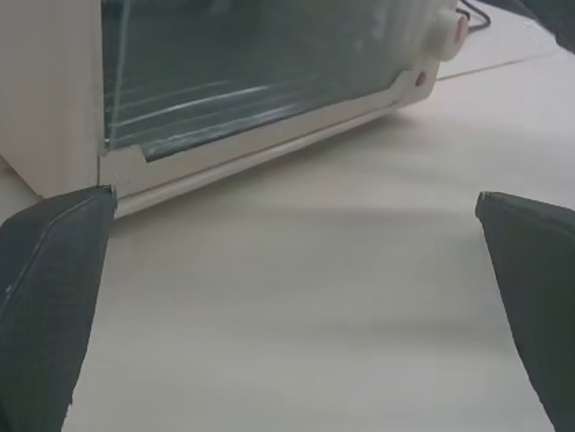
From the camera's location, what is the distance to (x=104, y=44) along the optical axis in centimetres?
19.6

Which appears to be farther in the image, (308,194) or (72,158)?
(308,194)

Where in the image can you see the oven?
(235,22)

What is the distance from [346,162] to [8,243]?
0.296 m

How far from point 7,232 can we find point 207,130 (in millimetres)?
199

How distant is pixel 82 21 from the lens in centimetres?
18.1

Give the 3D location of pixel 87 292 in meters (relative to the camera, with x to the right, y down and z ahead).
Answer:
(-0.032, 0.012, 0.085)

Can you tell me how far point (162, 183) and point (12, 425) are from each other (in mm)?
194

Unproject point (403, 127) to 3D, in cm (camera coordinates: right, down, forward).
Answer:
(8.8, -6.8, 40.7)

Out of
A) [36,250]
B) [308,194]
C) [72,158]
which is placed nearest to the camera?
[36,250]

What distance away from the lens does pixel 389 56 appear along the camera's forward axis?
1.123 ft

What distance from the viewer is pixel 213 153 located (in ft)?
0.871

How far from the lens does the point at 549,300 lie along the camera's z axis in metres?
0.082

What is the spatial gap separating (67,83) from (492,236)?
0.523 feet

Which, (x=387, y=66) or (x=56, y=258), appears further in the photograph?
(x=387, y=66)

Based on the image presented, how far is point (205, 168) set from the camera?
0.873ft

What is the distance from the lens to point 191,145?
25.4 centimetres

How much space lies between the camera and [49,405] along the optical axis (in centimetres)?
7.1
